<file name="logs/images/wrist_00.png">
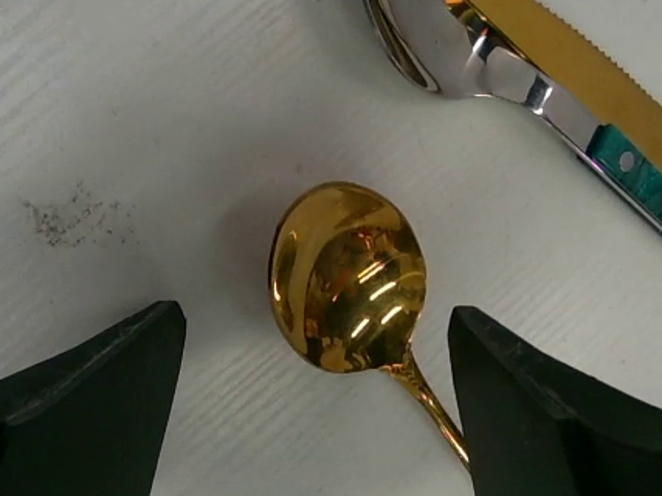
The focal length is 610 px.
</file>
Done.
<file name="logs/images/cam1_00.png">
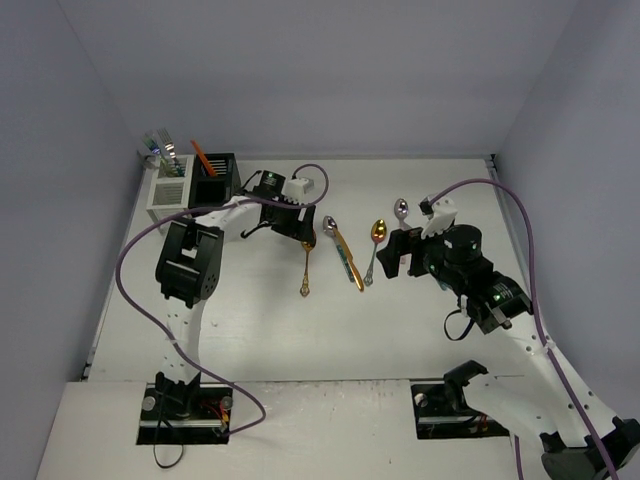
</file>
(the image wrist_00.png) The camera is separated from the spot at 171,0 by 13 centimeters.
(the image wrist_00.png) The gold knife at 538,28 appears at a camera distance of 16 centimeters.
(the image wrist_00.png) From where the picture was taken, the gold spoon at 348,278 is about 14 centimeters away.
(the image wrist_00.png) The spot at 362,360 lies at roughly 15 centimeters from the camera.
